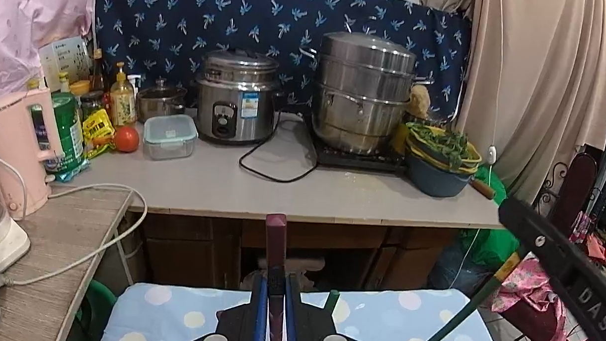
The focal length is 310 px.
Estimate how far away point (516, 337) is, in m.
1.191
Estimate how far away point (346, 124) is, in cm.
79.5
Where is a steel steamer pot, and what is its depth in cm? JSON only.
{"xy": [364, 79], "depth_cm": 71.6}
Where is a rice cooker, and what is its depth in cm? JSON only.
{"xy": [237, 81], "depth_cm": 79.4}
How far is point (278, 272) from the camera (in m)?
0.116
